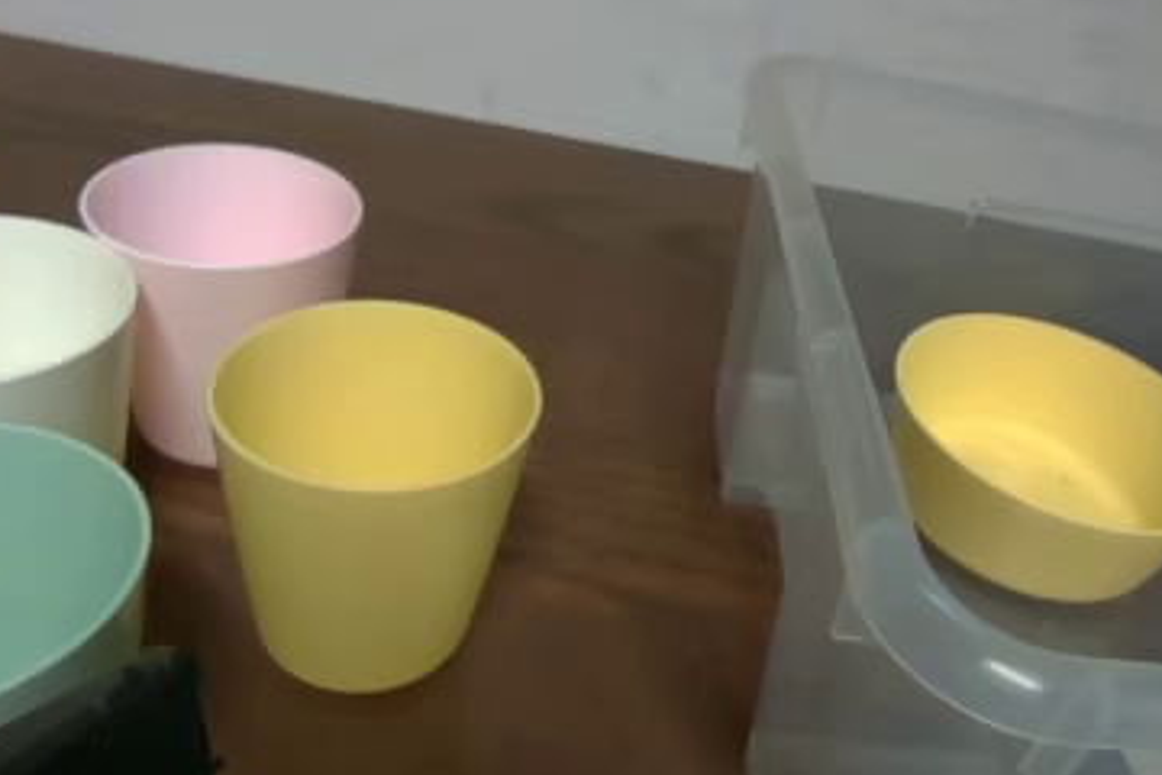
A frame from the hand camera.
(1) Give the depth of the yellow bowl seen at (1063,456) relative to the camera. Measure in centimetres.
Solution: 40.9 centimetres
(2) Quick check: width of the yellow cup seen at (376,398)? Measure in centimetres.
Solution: 7.0 centimetres
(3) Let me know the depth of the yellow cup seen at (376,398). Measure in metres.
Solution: 0.292 metres
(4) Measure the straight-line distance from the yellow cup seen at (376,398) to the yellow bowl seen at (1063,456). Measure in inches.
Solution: 10.4 inches
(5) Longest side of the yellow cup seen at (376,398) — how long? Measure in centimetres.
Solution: 9.9 centimetres
